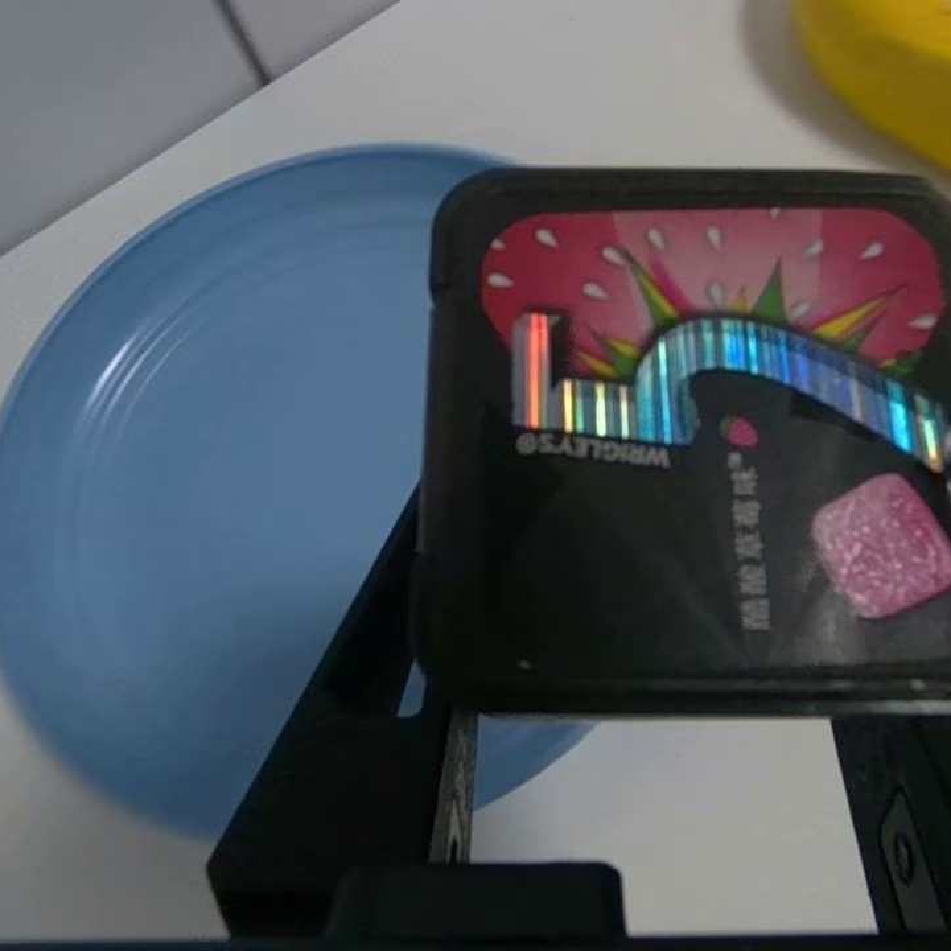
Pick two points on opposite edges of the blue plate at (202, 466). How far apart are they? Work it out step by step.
Actual size ≈ 19.9 cm
Opposite edges: (45, 741), (370, 148)
Apparent size = sqrt((370 - 45)^2 + (741 - 148)^2) = 676 px
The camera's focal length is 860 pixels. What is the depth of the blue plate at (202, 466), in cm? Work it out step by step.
Distance = focal length * actual size / apparent size = 860 * 19.9 / 676 = 25.3 cm
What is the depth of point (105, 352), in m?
0.26
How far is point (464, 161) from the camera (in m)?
0.28
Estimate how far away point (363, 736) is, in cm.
8.7
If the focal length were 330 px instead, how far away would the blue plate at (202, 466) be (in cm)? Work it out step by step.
Distance = focal length * actual size / apparent size = 330 * 19.9 / 676 = 9.7 cm
